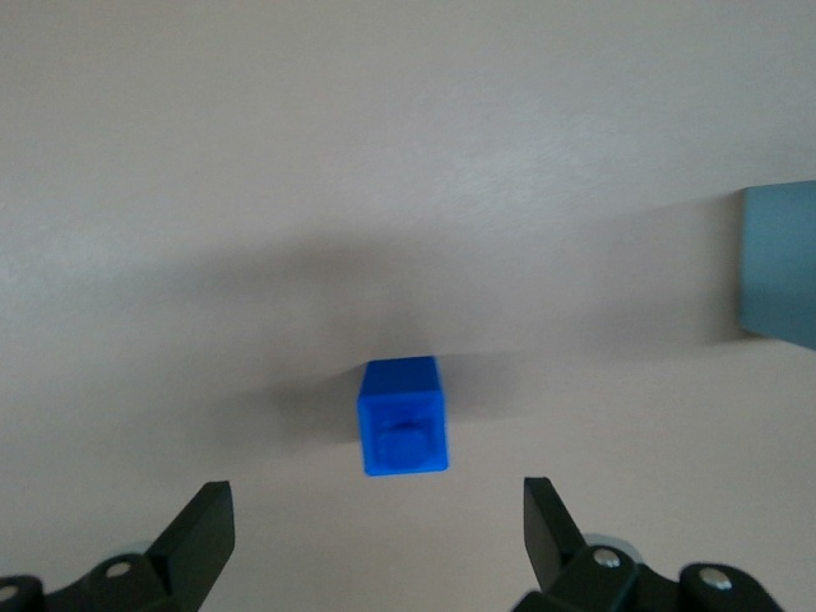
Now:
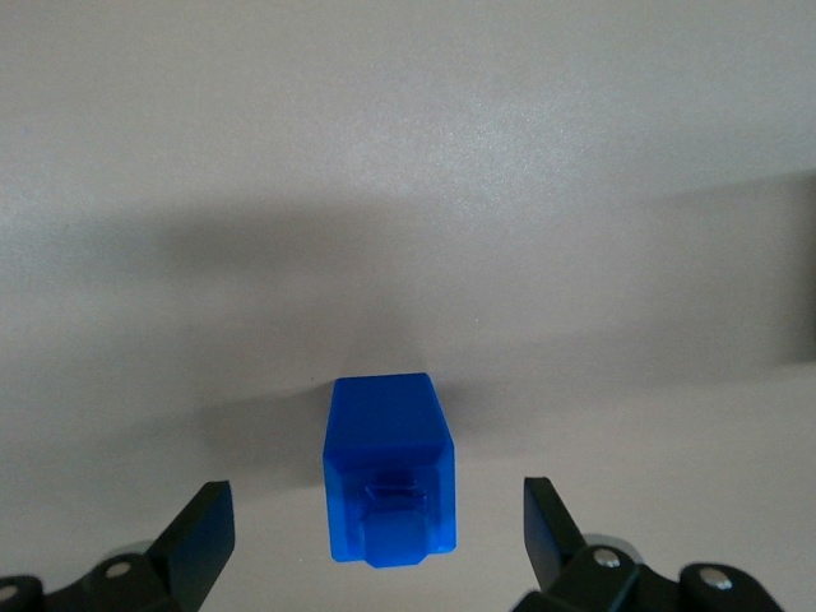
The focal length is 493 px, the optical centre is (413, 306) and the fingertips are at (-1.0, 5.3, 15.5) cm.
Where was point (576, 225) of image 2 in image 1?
[539, 243]
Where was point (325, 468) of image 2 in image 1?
[359, 410]
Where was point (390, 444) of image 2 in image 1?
[401, 394]
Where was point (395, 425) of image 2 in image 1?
[406, 384]
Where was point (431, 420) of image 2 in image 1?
[432, 380]
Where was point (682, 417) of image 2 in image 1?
[633, 387]
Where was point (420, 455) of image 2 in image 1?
[421, 401]
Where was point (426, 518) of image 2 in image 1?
[424, 440]
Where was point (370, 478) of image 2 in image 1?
[386, 417]
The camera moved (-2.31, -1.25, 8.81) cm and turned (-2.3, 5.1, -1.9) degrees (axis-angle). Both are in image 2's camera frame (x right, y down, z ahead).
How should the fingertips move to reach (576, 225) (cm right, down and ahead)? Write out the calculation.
Match in image 1: (539, 243)
Lens distortion: small
Corrected for the turn = (539, 243) rotated by (2.3, -5.1, 1.9) degrees = (496, 228)
Shift in x = 496 - 576 = -80 px
Pixels from centre = 496 - 413 = 83 px
Depth = (focal length · move right - pixels from centre · move ahead) / shift = (493 · (-2.31) - 83 · 8.81) / (-80) = (-1138.83 - 731.23) / (-80) = -1870.06 / (-80) = 23.4 cm
Right of the camera = (x - centre x) · depth / focal length = (576 - 413) · 23.4 / 493 = 7.7 cm
Down from the camera = (y - centre y) · depth / focal length = (225 - 306) · 23.4 / 493 = -3.8 cm
From the fingertips = (right, down, depth) - fingertips = (7.7, -3.8, 23.4) - (-1.0, 5.3, 15.5) = (8.7, -9.1, 7.9) cm
Between the fingers? no
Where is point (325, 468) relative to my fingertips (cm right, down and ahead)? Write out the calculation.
Match in image 1: (359, 410)
Lens distortion: small
Corrected for the turn = (359, 410) rotated by (2.3, -5.1, 1.9) degrees = (311, 388)
Shift in y = 388 - 468 = -80 px
Pixels from centre = 388 - 306 = 82 px
Depth = (focal length · move down - pixels from centre · move ahead) / shift = (493 · (-1.25) - 82 · 8.81) / (-80) = (-616.25 - 722.42) / (-80) = -1338.67 / (-80) = 16.7 cm
Right of the camera = (x - centre x) · depth / focal length = (325 - 413) · 16.7 / 493 = -3.0 cm
Down from the camera = (y - centre y) · depth / focal length = (468 - 306) · 16.7 / 493 = 5.5 cm
From the fingertips = (right, down, depth) - fingertips = (-3.0, 5.5, 16.7) - (-1.0, 5.3, 15.5) = (-2.0, 0.2, 1.2) cm
Between the fingers? maybe
